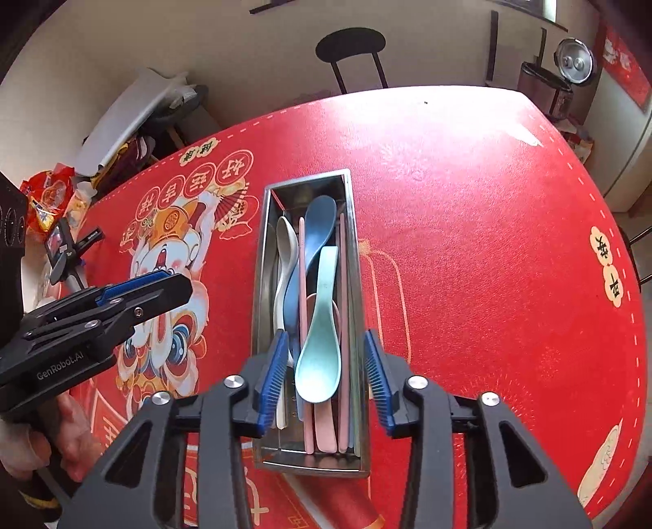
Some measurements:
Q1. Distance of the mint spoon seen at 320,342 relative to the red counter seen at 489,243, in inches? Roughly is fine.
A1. 8

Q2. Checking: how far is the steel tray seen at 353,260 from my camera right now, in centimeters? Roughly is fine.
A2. 21

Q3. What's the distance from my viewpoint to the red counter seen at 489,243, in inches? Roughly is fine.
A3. 9

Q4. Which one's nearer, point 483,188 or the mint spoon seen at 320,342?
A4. mint spoon seen at 320,342

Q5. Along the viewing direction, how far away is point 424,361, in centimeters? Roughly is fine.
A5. 20

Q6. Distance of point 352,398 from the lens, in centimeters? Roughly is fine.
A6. 19

